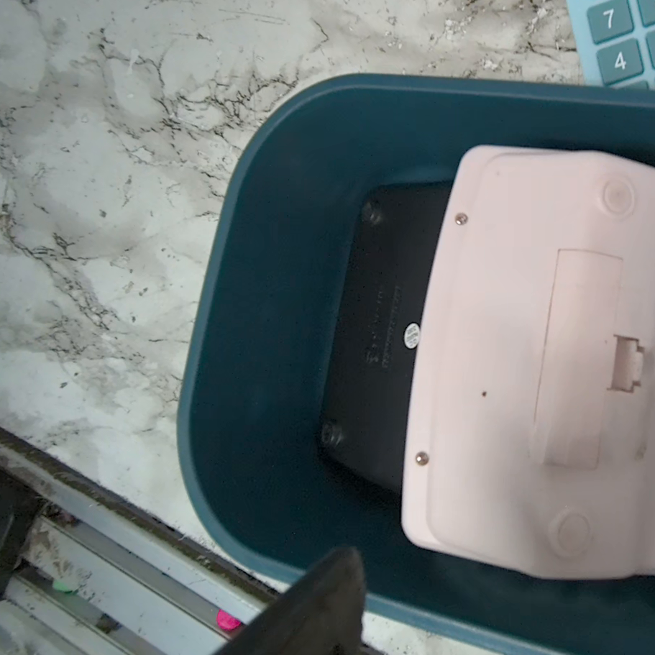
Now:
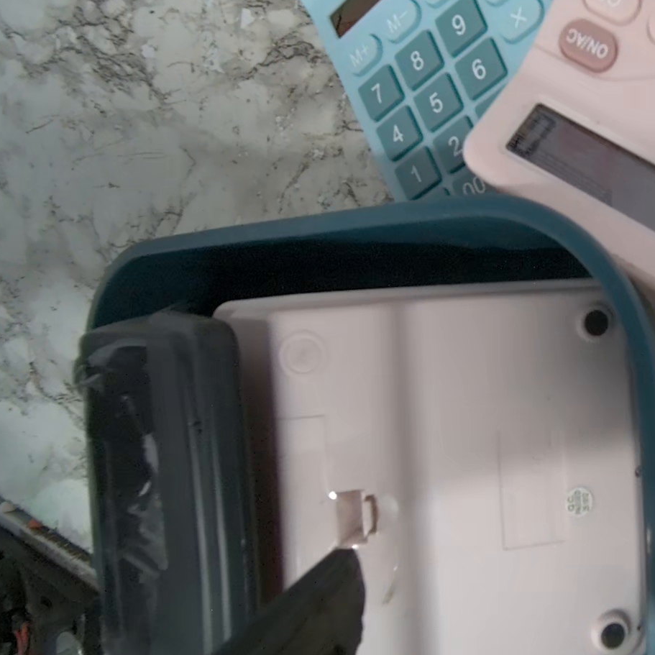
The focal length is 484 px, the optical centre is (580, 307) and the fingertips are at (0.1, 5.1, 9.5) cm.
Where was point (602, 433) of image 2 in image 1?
out of view
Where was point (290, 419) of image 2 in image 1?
[593, 253]
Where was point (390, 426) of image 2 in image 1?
out of view
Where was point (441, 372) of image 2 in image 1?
out of view
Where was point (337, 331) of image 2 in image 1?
[645, 186]
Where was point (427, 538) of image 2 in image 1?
out of view
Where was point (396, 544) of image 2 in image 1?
[652, 403]
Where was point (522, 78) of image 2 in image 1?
out of view
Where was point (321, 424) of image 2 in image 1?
[618, 266]
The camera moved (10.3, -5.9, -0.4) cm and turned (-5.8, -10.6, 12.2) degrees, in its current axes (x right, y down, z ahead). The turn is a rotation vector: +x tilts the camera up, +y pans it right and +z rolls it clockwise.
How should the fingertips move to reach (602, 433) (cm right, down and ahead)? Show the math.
Match in image 1: out of view, so can't triangulate
Estimated depth ≈ 15.4 cm
Right of the camera ≈ 0.7 cm
Down from the camera ≈ 3.8 cm
Offset = (right, down, depth) - fingertips = (0.7, 3.8, 15.4) - (0.1, 5.1, 9.5) = (0.6, -1.3, 5.9) cm
Between the fingers? no
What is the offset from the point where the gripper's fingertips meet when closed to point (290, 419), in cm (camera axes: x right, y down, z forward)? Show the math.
Match in image 1: (593, 253)
Lens distortion: small
Corrected for the turn = (593, 253) rotated by (5.8, 10.6, -12.2) degrees = (667, 190)
Parallax in x = 667 - 290 = 377 px
Pixels from centre = 667 - 580 = 87 px
Depth = (focal length · move right - pixels from centre · move ahead) / parallax = (484 · 10.3 - 87 · (-0.4)) / 377 = (4985.2 - (-34.8)) / 377 = 5020 / 377 = 13.3 cm
Right of the camera ≈ -8.0 cm
Down from the camera ≈ 2.9 cm
Offset = (right, down, depth) - fingertips = (-8.0, 2.9, 13.3) - (0.1, 5.1, 9.5) = (-8.1, -2.2, 3.8) cm
Between the fingers? no
